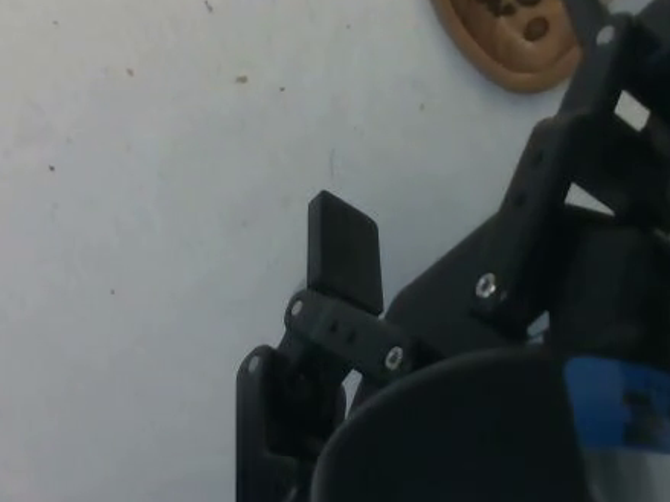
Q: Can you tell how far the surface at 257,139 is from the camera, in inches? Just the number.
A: 16.0
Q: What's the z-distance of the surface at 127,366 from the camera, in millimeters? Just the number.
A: 482
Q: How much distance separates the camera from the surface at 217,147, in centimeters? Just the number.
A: 41.4
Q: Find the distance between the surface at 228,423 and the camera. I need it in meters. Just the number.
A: 0.483
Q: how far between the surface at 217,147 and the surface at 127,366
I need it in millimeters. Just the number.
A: 138
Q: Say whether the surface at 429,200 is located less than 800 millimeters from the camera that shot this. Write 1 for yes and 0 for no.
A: 1
